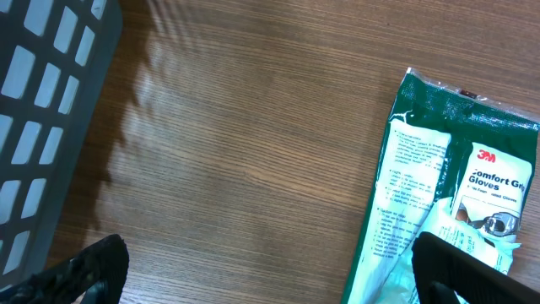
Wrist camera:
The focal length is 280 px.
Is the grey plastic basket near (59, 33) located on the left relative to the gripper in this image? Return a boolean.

True

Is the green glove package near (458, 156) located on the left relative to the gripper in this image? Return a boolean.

False

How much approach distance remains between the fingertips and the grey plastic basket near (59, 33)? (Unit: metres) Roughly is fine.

0.11 metres.

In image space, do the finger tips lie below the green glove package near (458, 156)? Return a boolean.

True.

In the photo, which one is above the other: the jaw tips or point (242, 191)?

Point (242, 191).

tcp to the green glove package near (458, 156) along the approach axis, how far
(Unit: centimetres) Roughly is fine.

14 centimetres.

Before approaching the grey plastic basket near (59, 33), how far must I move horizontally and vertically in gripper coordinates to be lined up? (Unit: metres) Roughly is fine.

Left by 0.13 metres / up by 0.06 metres.

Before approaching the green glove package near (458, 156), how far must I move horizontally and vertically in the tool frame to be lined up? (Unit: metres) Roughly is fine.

Right by 0.16 metres / down by 0.03 metres.

